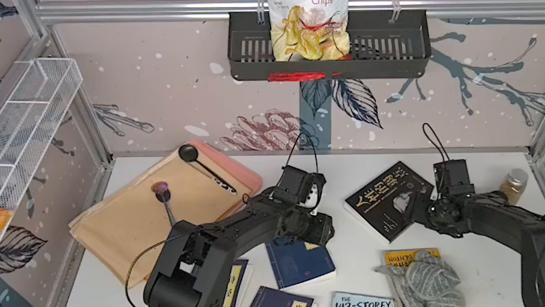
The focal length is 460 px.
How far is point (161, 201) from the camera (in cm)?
112.6
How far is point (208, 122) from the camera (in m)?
1.22
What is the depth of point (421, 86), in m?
1.16
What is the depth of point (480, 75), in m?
1.14
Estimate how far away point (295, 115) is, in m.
1.21
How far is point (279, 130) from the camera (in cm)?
124.4
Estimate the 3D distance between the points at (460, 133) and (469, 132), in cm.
3.2
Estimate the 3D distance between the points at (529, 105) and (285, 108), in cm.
64.6
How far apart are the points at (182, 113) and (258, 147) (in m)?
0.22
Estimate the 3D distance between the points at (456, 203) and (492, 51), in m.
0.49
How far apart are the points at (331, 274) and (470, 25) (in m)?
0.64
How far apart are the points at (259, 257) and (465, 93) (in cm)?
67.3
